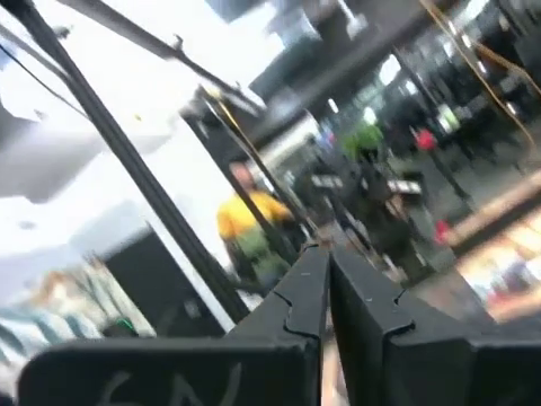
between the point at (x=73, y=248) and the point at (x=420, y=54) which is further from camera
point at (x=420, y=54)
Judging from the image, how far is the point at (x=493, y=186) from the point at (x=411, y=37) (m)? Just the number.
2.21
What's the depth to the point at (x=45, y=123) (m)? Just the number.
3.09
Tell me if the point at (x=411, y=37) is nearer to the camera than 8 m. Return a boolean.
True
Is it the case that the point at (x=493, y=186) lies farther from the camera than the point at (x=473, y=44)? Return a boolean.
False
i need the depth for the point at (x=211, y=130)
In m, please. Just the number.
2.37
